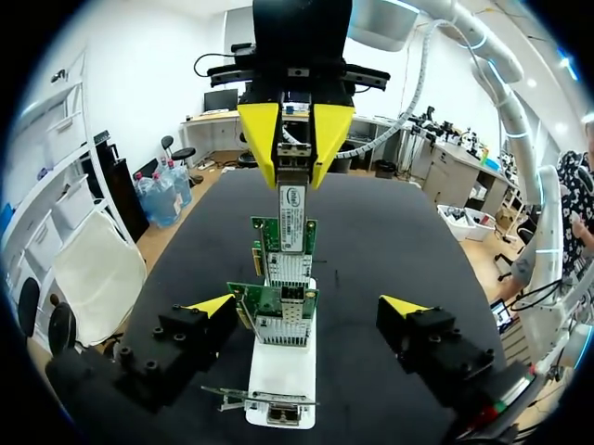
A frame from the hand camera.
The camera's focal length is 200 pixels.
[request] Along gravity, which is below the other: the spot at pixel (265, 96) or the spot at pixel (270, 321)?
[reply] spot at pixel (270, 321)
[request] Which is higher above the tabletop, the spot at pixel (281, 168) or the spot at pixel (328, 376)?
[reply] spot at pixel (281, 168)
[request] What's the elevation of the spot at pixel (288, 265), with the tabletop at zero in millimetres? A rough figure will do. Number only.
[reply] 88
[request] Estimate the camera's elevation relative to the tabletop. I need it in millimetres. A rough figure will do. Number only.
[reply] 263
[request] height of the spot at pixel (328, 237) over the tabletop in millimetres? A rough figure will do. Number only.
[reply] 0
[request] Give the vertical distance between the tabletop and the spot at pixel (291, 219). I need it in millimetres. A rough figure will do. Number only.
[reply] 192
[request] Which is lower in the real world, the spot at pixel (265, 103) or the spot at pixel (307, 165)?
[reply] spot at pixel (307, 165)
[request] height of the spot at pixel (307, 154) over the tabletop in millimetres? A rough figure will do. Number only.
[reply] 227
